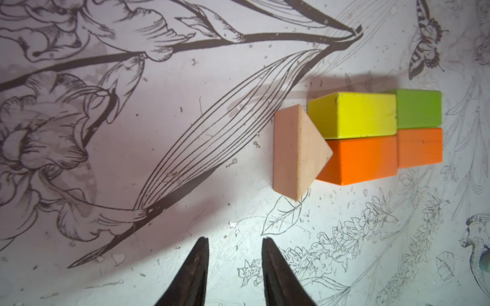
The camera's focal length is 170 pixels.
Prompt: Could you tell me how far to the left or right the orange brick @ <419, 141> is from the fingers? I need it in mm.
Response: Roughly 152 mm to the right.

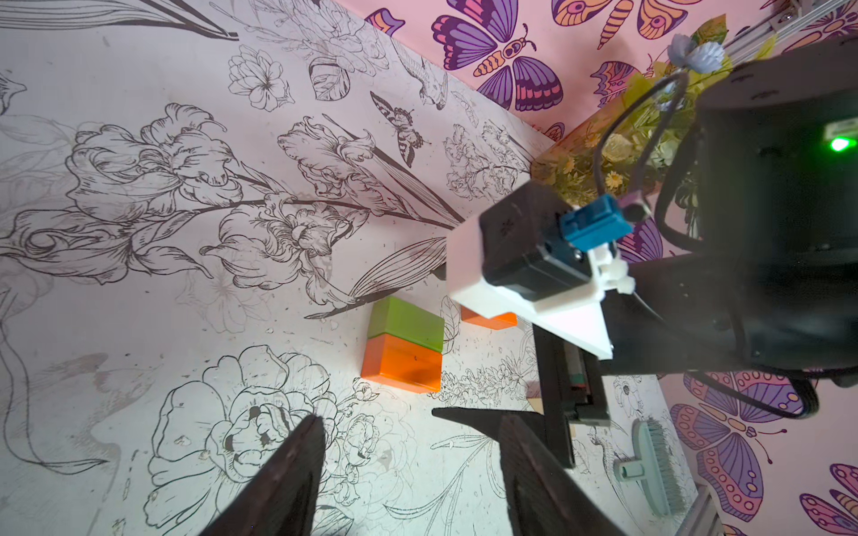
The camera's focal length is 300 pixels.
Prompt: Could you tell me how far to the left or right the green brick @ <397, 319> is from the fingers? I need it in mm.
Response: Roughly 14 mm to the left.

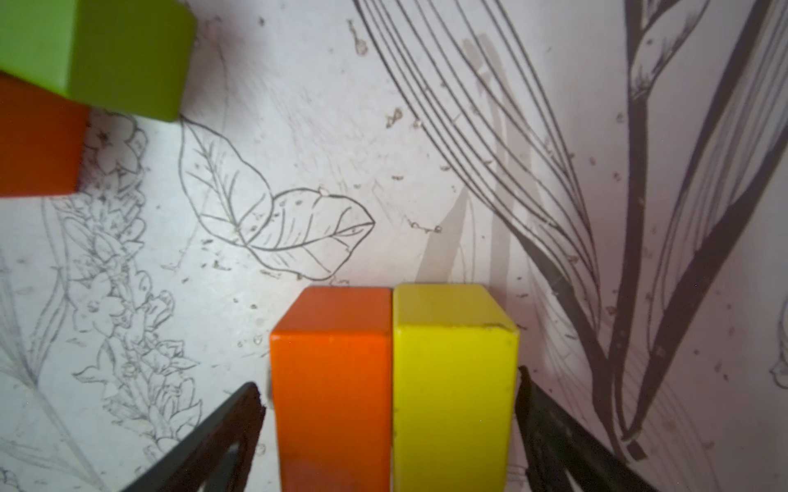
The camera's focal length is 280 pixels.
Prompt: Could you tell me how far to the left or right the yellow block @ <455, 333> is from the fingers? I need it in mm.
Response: Roughly 15 mm to the right.

